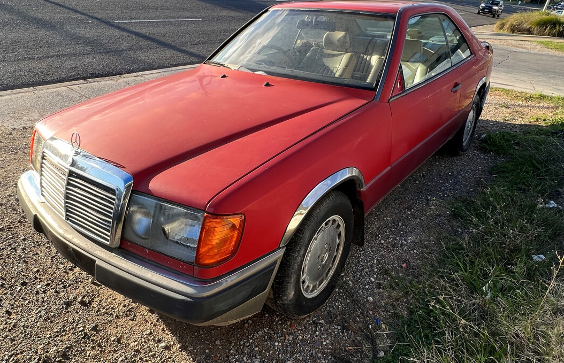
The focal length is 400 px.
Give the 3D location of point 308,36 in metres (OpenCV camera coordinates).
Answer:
(0.20, -1.12, 3.04)

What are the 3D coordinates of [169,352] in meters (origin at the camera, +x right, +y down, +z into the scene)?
(-0.59, 0.89, 2.11)

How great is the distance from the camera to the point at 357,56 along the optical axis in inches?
110

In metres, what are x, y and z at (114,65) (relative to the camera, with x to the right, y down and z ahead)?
(-2.74, -1.90, 6.43)

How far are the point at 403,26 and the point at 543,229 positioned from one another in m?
1.89

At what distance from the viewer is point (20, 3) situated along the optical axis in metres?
9.34

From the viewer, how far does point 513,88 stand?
735 cm

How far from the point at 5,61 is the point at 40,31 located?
201cm

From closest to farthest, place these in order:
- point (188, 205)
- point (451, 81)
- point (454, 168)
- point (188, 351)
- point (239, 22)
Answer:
point (188, 205), point (188, 351), point (451, 81), point (454, 168), point (239, 22)

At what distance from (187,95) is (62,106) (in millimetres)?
3025

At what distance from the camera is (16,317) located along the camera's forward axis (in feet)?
7.17

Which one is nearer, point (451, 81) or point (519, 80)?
point (451, 81)

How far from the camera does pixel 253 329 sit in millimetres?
2271

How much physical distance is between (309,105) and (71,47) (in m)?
6.29

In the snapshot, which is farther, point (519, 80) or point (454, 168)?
point (519, 80)

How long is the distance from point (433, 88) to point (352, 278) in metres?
1.61

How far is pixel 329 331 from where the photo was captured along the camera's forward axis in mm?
2287

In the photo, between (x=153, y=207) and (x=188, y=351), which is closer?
(x=153, y=207)

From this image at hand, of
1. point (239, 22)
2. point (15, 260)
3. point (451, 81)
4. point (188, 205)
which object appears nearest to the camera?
point (188, 205)

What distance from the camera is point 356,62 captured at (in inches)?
109

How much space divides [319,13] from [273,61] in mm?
596

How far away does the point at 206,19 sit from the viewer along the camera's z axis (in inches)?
434

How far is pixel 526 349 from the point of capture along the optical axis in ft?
6.70
